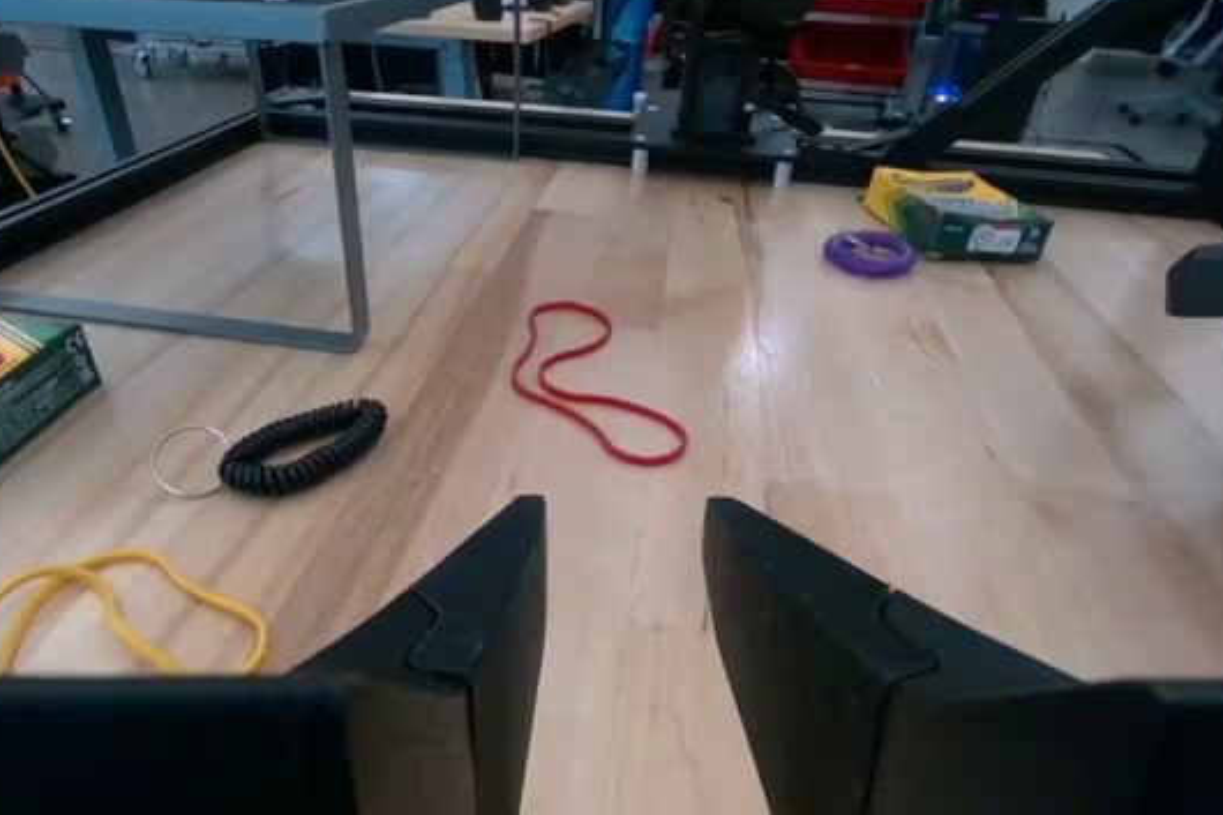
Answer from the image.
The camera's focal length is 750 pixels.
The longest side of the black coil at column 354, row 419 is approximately 2 inches.
